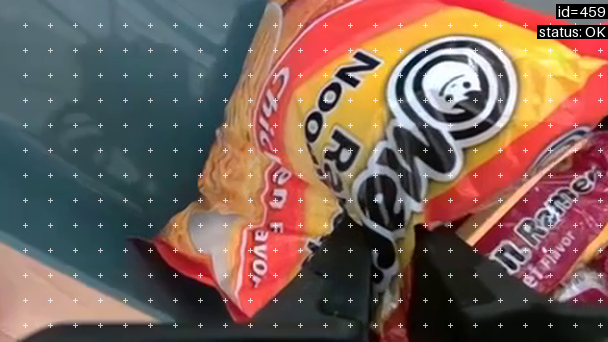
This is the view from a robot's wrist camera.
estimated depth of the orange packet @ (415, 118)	86 millimetres.
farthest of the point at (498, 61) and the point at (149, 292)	The point at (149, 292).
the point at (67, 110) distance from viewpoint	176 millimetres.
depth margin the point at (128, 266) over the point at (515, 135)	73 millimetres.
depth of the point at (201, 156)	191 millimetres.
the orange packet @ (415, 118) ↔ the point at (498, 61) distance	19 millimetres.
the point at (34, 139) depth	175 millimetres.
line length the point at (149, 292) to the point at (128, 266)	13 millimetres.
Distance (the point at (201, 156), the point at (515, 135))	136 millimetres.
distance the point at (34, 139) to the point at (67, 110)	16 millimetres.
